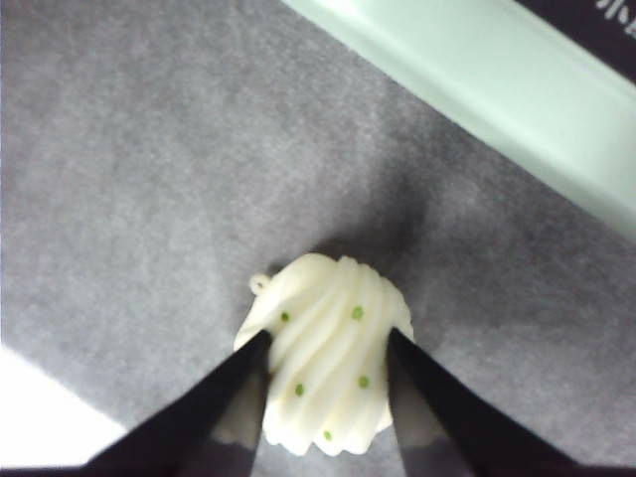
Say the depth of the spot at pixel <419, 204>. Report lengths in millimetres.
The estimated depth of the spot at pixel <419, 204> from the camera is 132 millimetres.

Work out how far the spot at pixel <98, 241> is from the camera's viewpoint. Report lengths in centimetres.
The spot at pixel <98, 241> appears at a camera distance of 14.6 centimetres.

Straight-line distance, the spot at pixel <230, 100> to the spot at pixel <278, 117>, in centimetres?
From the spot at pixel <230, 100> to the spot at pixel <278, 117> it is 1.5 centimetres.

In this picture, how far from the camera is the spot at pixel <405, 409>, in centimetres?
From the viewpoint of this photo, the spot at pixel <405, 409> is 10.0 centimetres away.

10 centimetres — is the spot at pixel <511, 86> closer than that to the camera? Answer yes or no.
Yes.

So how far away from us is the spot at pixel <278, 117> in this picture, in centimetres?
The spot at pixel <278, 117> lies at roughly 13.2 centimetres from the camera.

